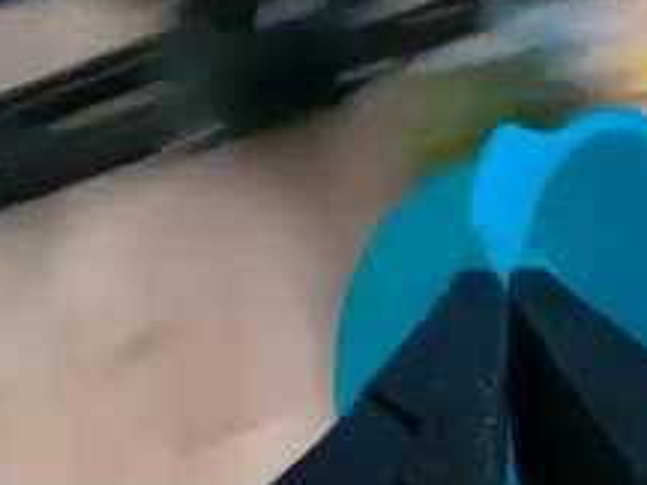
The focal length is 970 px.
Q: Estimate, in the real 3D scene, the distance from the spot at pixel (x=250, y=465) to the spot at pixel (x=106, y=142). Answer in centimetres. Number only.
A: 20.8
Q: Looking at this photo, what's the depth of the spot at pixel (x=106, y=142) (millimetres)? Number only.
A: 571
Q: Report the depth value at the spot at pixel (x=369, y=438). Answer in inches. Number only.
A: 2.7
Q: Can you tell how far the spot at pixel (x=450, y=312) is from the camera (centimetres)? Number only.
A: 9.2
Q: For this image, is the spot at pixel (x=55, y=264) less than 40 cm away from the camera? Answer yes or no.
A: No.
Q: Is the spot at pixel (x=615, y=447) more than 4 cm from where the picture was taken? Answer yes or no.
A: Yes.
